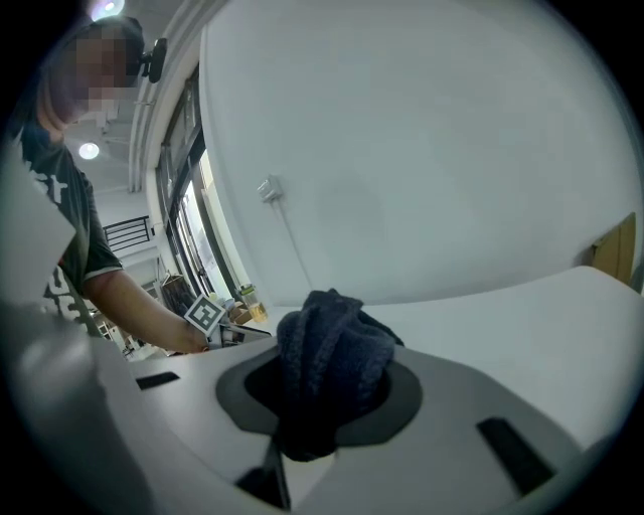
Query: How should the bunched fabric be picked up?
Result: Pinch a raised fold firmly and lift it slowly so it doesn't slip.
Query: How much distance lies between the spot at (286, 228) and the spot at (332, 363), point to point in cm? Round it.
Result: 58
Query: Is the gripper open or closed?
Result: Closed around some fabric
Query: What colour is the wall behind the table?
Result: White
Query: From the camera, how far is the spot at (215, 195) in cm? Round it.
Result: 132
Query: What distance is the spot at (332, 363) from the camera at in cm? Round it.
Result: 7
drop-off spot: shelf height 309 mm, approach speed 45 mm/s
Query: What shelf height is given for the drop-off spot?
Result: The shelf height for the drop-off spot is 309 mm.
